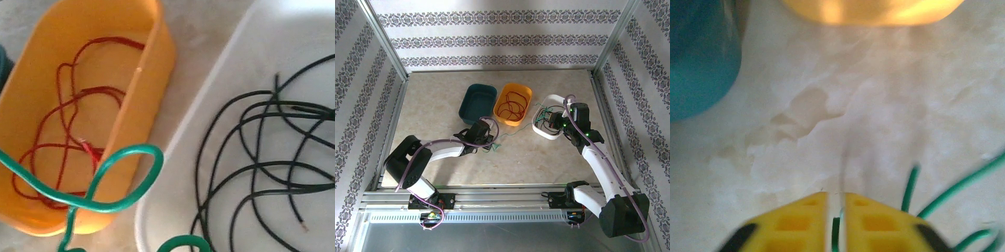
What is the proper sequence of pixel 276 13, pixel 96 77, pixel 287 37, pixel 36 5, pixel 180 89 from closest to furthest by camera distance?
pixel 276 13, pixel 287 37, pixel 180 89, pixel 96 77, pixel 36 5

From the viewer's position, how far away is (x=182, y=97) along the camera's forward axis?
33.4 cm

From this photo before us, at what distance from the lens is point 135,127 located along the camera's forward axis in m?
0.29

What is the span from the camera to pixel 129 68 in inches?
14.80

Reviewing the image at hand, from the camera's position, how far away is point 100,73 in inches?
15.41

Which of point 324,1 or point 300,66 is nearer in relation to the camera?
point 324,1

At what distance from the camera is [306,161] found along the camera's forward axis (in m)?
0.26

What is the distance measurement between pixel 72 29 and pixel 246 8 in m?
0.19

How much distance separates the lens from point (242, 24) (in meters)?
0.26

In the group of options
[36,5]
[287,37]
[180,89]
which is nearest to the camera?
[287,37]

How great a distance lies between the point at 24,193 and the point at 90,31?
200 mm

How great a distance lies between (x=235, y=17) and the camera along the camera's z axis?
349 mm

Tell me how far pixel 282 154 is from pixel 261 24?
0.10 meters

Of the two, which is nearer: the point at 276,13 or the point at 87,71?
the point at 276,13

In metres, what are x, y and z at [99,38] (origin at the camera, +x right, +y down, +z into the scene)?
(-0.081, -0.103, 0.406)

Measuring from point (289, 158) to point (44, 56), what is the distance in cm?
27.7

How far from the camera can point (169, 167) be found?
23.9cm

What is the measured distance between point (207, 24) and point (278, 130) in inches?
5.67

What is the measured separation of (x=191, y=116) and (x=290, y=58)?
11.7cm

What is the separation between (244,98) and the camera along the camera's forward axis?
0.956ft

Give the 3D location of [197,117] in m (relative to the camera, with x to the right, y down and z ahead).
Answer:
(0.021, -0.005, 0.248)

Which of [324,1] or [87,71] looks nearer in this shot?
[324,1]

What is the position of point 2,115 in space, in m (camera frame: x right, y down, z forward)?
(-0.172, -0.011, 0.345)
